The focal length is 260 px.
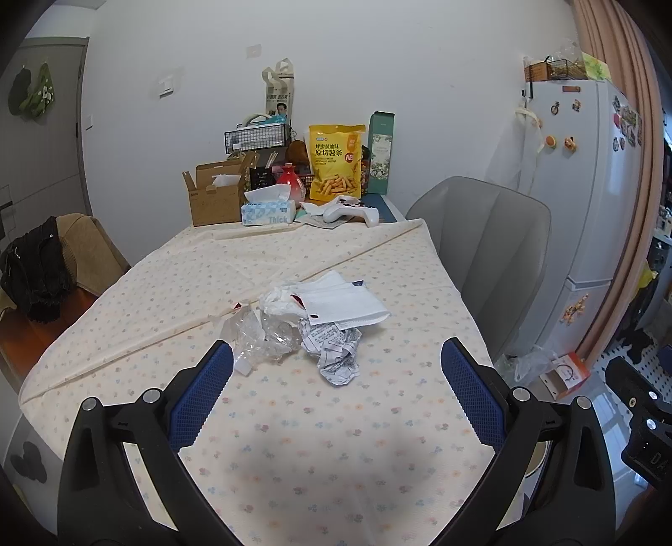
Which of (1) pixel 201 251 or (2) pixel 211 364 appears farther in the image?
(1) pixel 201 251

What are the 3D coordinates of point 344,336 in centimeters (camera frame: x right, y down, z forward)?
(0.9, 7.1, 26.7)

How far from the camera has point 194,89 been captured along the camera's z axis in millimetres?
851

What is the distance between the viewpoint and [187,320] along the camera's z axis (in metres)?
0.319

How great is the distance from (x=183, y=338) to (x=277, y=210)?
42.7cm

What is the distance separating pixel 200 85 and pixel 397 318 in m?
1.257

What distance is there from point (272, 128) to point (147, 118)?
2.540ft

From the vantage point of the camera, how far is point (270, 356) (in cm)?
26.7

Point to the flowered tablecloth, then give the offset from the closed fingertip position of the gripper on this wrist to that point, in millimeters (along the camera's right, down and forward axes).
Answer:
[319, 454], offset (-14, 130, 56)

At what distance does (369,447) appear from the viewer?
19.3 centimetres

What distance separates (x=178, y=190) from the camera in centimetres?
109.0

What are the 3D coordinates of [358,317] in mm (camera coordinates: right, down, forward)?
(25, 53, 282)

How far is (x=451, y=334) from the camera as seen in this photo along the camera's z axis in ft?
1.059

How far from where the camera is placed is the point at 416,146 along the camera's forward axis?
1.006 meters

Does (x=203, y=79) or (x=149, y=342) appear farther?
(x=203, y=79)

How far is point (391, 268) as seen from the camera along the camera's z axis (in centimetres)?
48.3

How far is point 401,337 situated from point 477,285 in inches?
17.96

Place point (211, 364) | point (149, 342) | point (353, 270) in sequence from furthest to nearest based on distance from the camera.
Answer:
point (353, 270), point (149, 342), point (211, 364)
